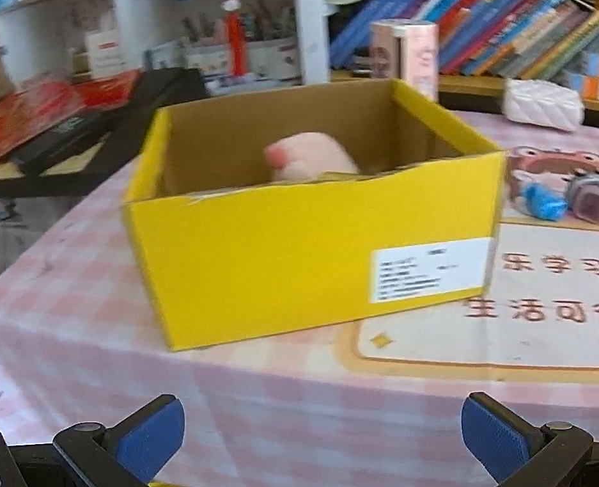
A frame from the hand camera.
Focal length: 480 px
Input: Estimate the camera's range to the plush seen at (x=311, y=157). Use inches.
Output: 16.3in.
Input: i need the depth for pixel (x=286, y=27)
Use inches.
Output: 36.8in.
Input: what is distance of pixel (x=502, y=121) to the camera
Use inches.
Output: 26.6in.
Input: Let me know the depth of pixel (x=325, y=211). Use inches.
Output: 11.0in.
